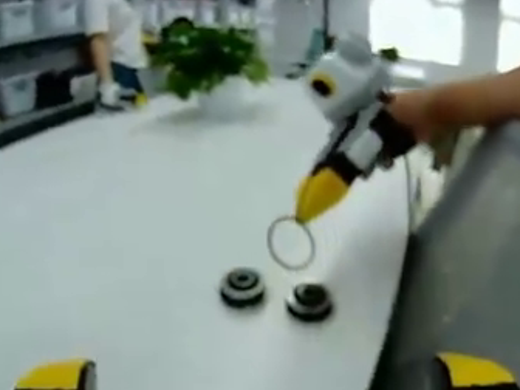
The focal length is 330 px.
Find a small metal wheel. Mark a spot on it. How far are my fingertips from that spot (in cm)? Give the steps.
Where the fingertips would meet: pixel (266, 365), depth ≈ 11.6 cm
Small metal wheel: pixel (240, 290), depth ≈ 29.1 cm
Forward = object depth − fingertip depth = 29.1 − 11.6 = 17.5 cm
Right of the fingertips ≈ -1.8 cm
Down from the fingertips ≈ 1.2 cm
Total distance = √(forward² + right² + down²) = √(17.5² + (-1.8)² + 1.2²) = 17.6 cm
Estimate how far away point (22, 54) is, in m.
1.873
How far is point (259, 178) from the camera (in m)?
0.556
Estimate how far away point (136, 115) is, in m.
1.076
